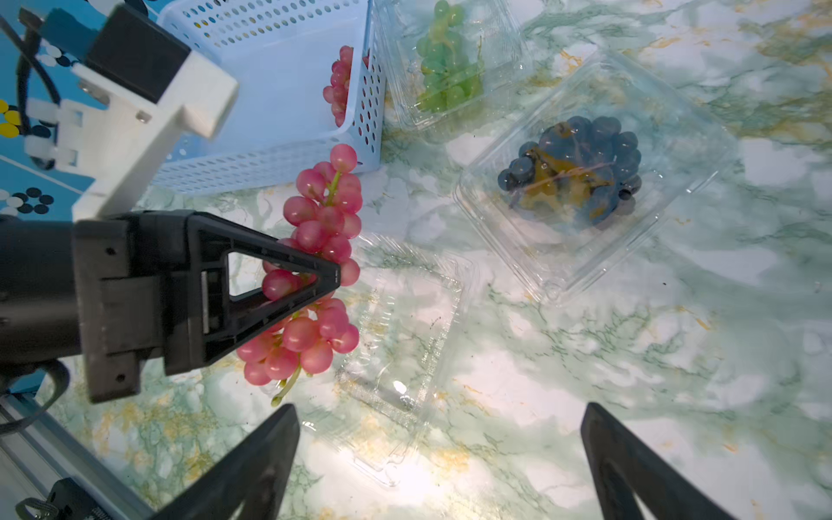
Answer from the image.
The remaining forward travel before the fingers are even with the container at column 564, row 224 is 196 millimeters.
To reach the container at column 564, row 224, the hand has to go right.
